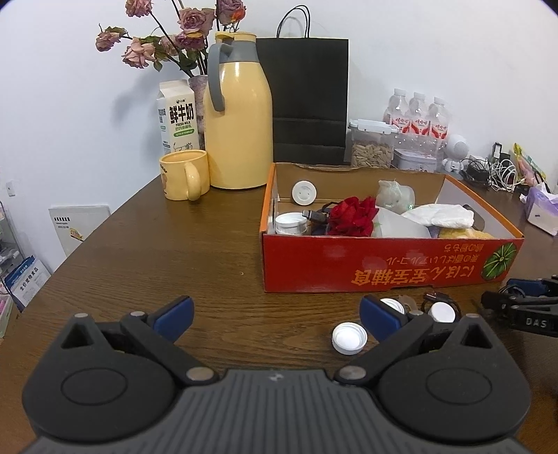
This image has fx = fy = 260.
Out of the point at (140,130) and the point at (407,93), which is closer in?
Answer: point at (407,93)
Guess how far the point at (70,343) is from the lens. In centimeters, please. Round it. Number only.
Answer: 6
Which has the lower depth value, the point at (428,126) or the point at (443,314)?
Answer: point at (443,314)
